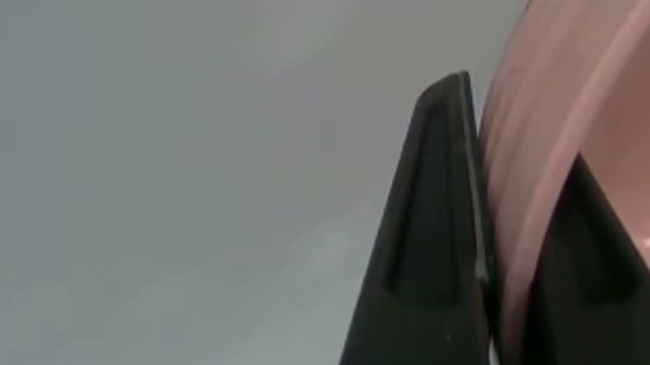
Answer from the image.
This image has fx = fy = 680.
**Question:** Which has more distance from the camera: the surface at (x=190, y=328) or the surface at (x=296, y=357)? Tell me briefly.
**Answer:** the surface at (x=296, y=357)

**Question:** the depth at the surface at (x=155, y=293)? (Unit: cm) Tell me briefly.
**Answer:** It's about 17.5 centimeters away.

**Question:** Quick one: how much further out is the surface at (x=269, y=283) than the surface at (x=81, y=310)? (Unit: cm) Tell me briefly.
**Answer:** Roughly 3.0 centimeters.

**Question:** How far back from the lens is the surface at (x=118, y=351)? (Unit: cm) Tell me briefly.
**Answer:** Roughly 18.6 centimeters from the viewpoint.

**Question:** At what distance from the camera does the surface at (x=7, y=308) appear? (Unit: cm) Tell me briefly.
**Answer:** The camera is 15.6 centimeters from the surface at (x=7, y=308).

